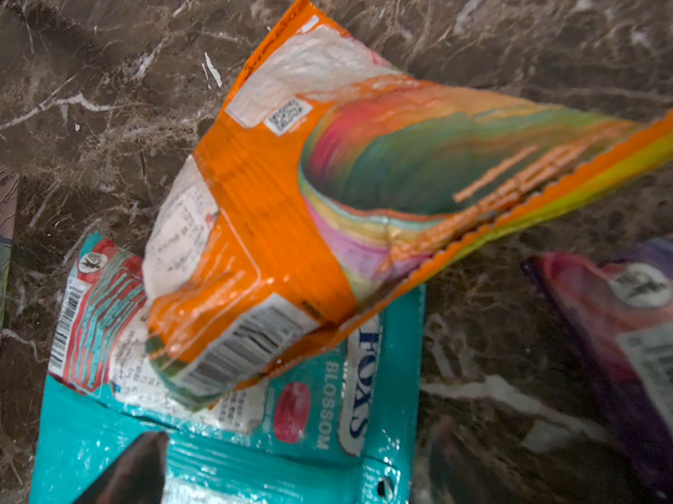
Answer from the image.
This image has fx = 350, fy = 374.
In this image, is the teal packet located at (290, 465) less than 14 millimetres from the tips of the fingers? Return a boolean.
False
